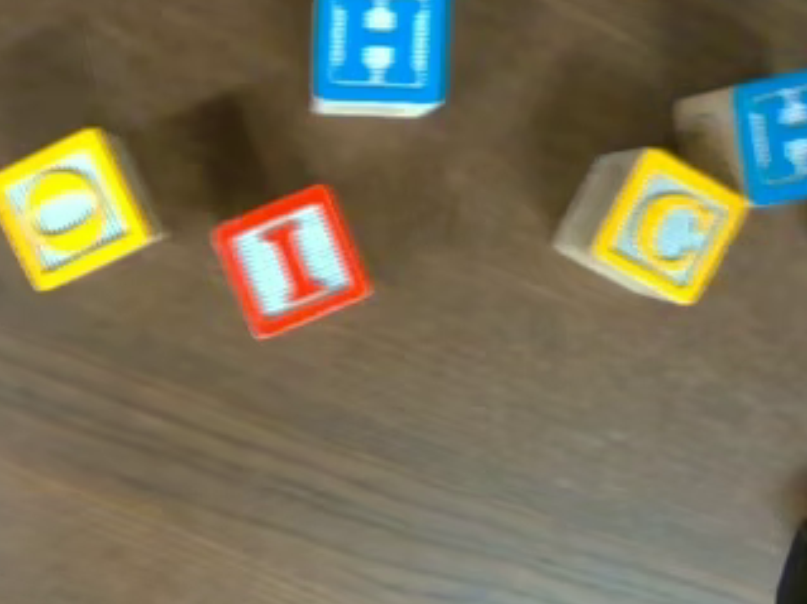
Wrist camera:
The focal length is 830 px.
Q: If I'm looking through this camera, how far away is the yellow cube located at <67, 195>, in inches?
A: around 7.8 inches
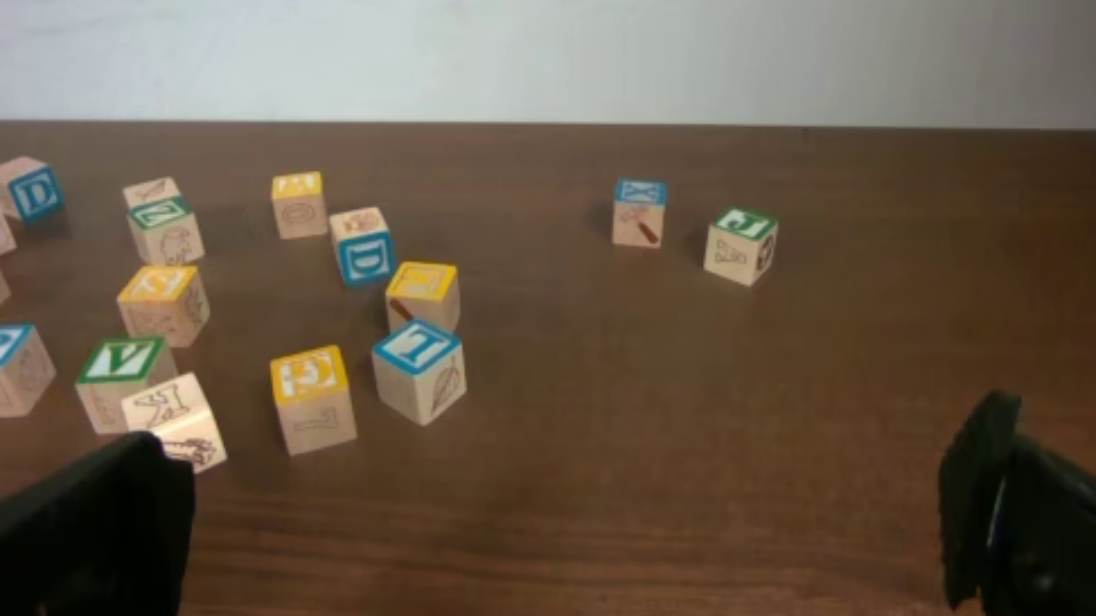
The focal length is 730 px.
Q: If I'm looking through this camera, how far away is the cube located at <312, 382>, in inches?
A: around 12.3 inches
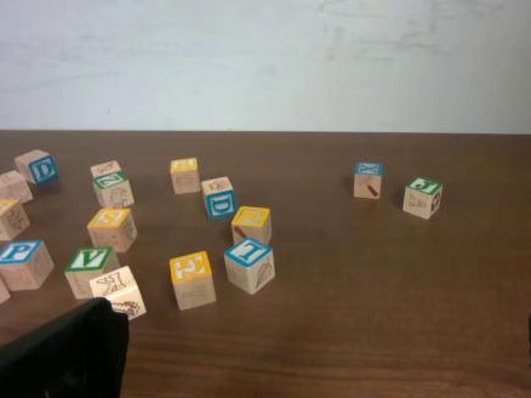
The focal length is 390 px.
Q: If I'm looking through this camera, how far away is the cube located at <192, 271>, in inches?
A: around 12.4 inches
